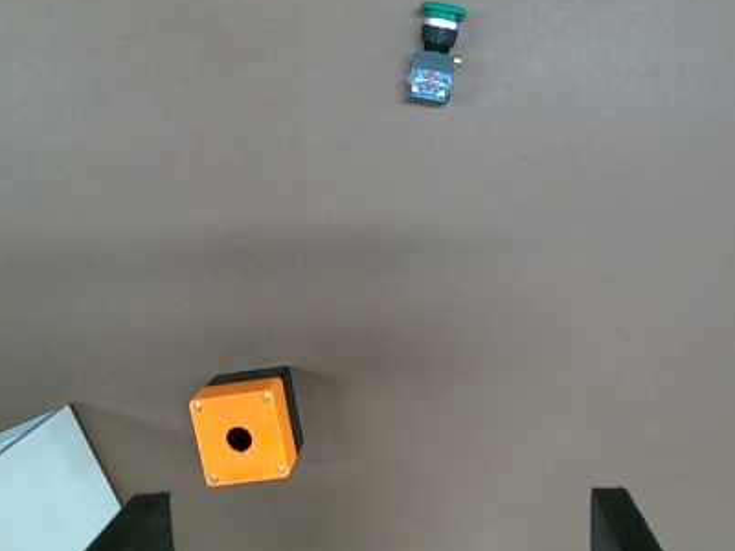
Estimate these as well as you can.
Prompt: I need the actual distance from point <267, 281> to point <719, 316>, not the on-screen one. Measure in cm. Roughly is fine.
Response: 40

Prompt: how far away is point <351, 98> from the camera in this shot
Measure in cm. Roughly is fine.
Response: 60

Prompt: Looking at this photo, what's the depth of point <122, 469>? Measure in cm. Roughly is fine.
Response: 70

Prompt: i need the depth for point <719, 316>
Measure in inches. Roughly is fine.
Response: 24

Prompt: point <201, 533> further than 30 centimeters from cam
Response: yes

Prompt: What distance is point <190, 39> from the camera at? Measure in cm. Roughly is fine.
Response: 61

